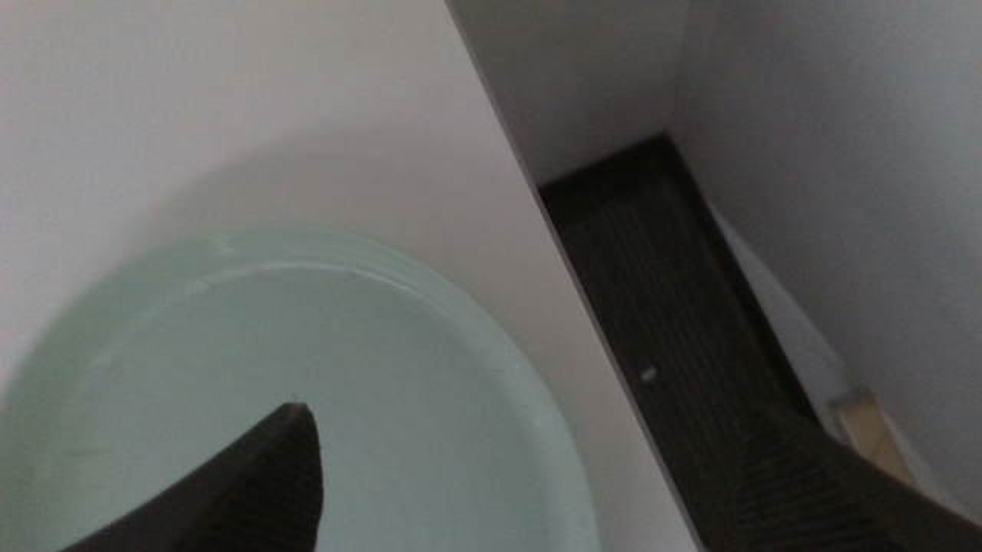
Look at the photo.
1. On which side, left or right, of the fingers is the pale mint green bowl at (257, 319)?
I'm going with left.
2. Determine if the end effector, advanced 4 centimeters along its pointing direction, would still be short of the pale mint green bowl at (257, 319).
Yep.
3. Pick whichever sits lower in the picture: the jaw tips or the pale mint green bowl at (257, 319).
In the picture, the jaw tips appear lower than the pale mint green bowl at (257, 319).
